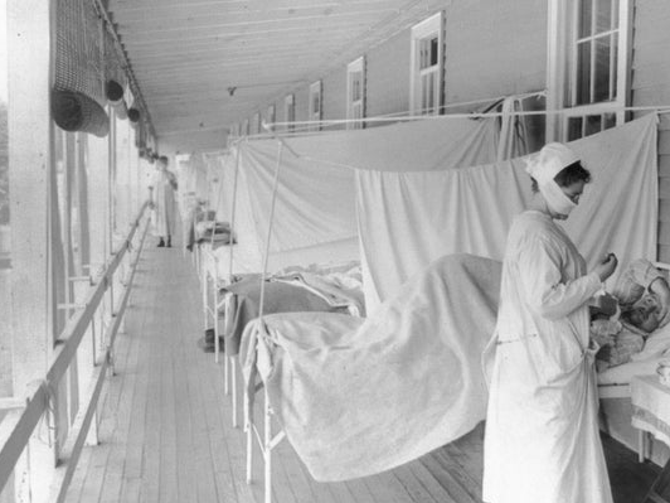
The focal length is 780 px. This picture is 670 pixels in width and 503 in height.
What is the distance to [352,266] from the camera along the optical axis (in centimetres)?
597

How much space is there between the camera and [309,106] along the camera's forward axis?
41.1 feet

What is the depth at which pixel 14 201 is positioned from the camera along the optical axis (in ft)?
10.2

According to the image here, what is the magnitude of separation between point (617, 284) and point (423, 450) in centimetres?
139

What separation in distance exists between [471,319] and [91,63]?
89.4 inches

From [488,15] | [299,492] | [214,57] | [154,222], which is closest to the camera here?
[299,492]

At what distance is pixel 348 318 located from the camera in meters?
4.22

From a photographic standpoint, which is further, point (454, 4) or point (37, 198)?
point (454, 4)

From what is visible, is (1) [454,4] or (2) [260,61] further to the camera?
(2) [260,61]

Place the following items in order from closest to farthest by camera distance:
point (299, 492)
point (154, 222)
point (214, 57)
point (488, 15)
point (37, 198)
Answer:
point (37, 198)
point (299, 492)
point (488, 15)
point (214, 57)
point (154, 222)

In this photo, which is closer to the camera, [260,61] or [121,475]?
[121,475]

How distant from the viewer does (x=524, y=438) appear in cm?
303

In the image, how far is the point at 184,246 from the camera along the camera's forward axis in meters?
16.4

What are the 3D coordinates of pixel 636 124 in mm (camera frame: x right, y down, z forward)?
(1575, -664, 4068)

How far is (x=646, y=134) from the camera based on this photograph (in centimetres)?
406

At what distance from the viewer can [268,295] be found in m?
4.95

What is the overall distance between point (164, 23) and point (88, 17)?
7.99ft

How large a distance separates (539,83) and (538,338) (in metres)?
2.89

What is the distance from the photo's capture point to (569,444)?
2979 mm

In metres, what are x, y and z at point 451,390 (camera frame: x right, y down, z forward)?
(0.54, 0.65, 3.66)

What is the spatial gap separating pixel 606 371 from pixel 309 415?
52.4 inches

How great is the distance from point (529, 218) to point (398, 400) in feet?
3.59

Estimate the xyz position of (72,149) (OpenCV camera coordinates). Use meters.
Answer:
(-1.68, -0.65, 4.99)
